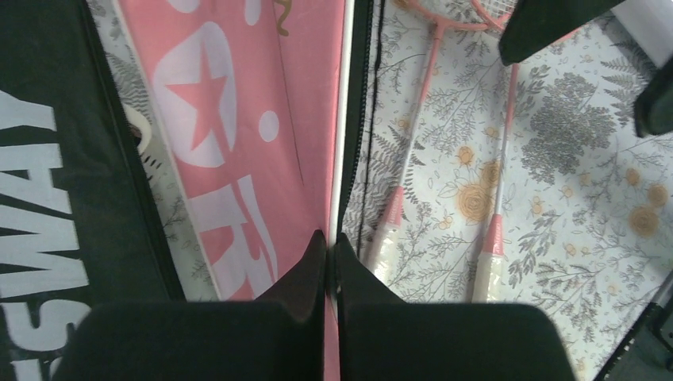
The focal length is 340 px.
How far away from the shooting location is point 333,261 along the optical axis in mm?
114

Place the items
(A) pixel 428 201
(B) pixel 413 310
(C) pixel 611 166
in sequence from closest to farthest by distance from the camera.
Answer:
(B) pixel 413 310
(A) pixel 428 201
(C) pixel 611 166

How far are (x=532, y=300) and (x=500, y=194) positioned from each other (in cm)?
12.7

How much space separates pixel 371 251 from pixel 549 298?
8.50 inches

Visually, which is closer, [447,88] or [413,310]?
[413,310]

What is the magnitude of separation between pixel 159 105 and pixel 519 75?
0.405 meters

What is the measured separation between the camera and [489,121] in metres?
0.408

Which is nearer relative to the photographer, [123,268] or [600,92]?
[123,268]

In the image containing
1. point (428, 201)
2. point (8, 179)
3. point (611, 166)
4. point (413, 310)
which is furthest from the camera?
point (611, 166)

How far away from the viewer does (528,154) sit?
0.409 m

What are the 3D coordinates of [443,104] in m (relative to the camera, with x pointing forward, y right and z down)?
(0.403, 0.124, -0.106)

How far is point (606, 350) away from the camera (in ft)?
1.278

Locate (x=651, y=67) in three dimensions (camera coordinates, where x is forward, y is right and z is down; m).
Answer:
(0.448, 0.416, -0.167)

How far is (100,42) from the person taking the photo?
27.1 centimetres

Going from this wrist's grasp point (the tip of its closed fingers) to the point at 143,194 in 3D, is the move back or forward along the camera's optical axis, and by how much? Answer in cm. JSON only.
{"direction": "forward", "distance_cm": 11.9}

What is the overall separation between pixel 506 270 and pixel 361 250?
0.558 ft

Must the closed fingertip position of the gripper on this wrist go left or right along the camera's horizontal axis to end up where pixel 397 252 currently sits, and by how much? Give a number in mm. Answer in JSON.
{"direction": "right", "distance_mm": 67}

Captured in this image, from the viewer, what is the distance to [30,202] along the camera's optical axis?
0.760 ft

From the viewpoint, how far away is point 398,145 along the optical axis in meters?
0.390

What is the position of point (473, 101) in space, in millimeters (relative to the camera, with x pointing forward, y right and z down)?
(408, 162, -111)

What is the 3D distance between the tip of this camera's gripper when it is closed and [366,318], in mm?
111

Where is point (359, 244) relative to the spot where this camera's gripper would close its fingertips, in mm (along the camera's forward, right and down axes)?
(221, 25, 36)

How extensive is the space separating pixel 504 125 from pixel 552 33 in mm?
277

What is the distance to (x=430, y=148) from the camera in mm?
394

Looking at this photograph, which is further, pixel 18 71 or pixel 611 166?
pixel 611 166

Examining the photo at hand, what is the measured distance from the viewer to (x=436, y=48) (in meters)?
0.411

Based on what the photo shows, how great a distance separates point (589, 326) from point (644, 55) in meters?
0.361
